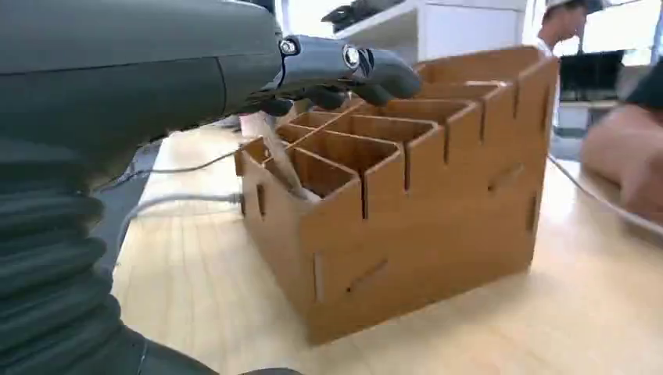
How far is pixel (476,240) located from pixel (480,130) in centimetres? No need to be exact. 6
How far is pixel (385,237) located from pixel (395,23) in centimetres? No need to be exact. 43
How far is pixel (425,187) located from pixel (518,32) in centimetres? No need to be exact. 44
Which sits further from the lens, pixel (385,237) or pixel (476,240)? pixel (476,240)
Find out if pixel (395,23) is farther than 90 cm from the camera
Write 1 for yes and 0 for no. 0
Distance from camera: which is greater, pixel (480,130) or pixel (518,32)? pixel (518,32)
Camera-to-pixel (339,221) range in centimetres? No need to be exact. 15
